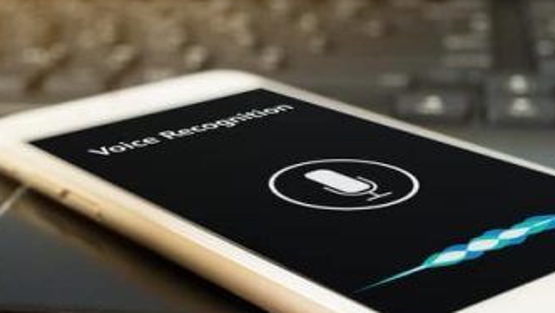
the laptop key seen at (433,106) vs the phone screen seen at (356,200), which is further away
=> the laptop key
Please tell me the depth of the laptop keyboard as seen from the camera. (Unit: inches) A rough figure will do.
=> 18 inches
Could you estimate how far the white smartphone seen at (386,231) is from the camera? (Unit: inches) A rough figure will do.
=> 12 inches
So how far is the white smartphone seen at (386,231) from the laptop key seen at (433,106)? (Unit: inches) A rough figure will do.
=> 3 inches
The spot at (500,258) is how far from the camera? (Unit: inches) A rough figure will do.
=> 12 inches
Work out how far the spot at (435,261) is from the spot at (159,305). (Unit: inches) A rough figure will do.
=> 2 inches
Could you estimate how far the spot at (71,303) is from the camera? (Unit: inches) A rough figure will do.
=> 12 inches
